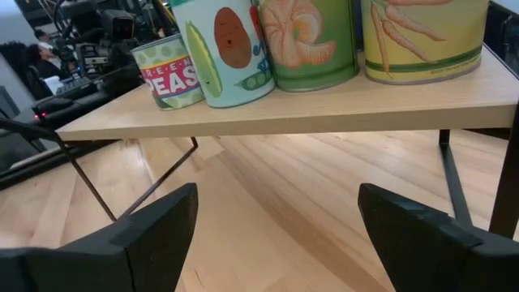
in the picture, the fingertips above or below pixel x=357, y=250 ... Above
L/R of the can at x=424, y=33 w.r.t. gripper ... Right
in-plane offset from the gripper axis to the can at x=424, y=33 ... Right 8 centimeters; up 6 centimeters
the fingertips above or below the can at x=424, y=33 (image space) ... Below
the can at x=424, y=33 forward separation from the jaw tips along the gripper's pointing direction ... 6 centimeters
